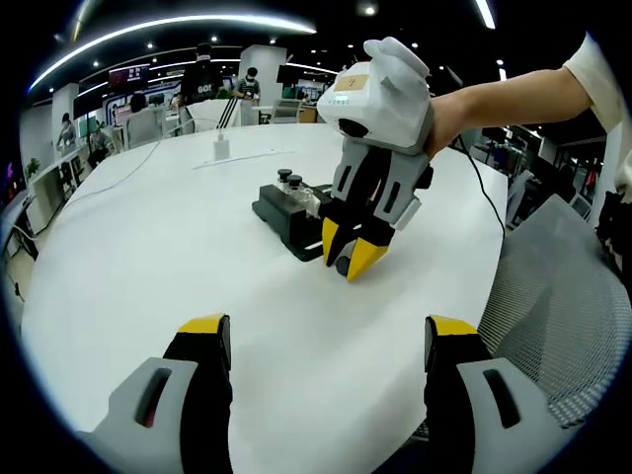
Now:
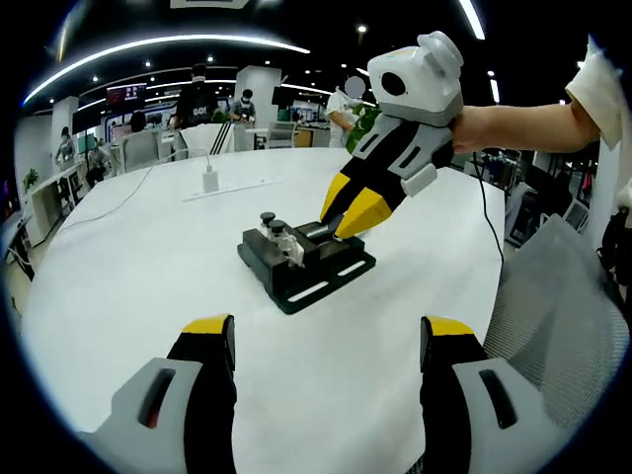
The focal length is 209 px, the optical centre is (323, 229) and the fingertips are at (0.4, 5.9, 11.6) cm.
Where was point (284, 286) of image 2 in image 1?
[300, 236]
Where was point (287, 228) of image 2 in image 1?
[303, 184]
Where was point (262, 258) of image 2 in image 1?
[280, 208]
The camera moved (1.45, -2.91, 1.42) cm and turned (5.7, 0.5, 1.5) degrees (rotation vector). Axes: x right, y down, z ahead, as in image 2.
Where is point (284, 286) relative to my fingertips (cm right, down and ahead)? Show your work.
In image 1: (300, 236)
Lens distortion: too large to triangulate
Depth by eye ≈ 21.2 cm
Right of the camera ≈ -4.1 cm
Down from the camera ≈ 6.0 cm
From the fingertips = (right, down, depth) - fingertips = (-4.1, 6.0, 21.2) - (0.4, 5.9, 11.6) = (-4.5, 0.1, 9.6) cm
Would closing now pinch that exact spot? no
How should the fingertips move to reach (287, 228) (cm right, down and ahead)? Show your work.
In image 1: (303, 184)
Lens distortion: small
Without the rotation = (303, 184) rotated by (-5.7, -0.5, -1.5) degrees = (301, 206)
Parallax in y = 206 - 228 = -22 px
Pixels from centre = 206 - 229 = -23 px
Depth = (focal length · move down - pixels from centre · move ahead) / parallax = (209 · (-2.91) - (-23) · 1.42) / (-22) = (-608.19 - (-32.66)) / (-22) = -575.53 / (-22) = 26.2 cm
Right of the camera = (x - centre x) · depth / focal length = (287 - 323) · 26.2 / 209 = -4.5 cm
Down from the camera = (y - centre y) · depth / focal length = (228 - 229) · 26.2 / 209 = -0.1 cm
From the fingertips = (right, down, depth) - fingertips = (-4.5, -0.1, 26.2) - (0.4, 5.9, 11.6) = (-4.9, -6.0, 14.6) cm
Would closing now pinch that exact spot? no
